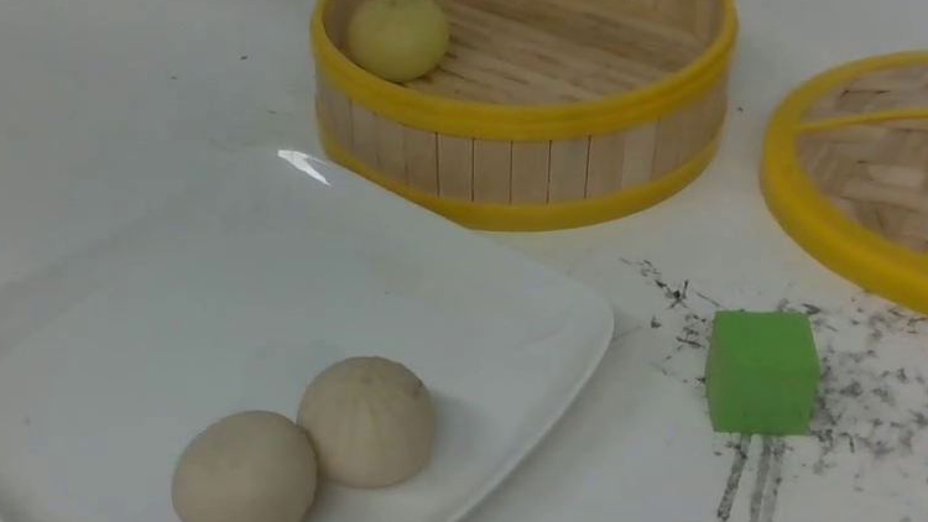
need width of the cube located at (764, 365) ~0.042 meters
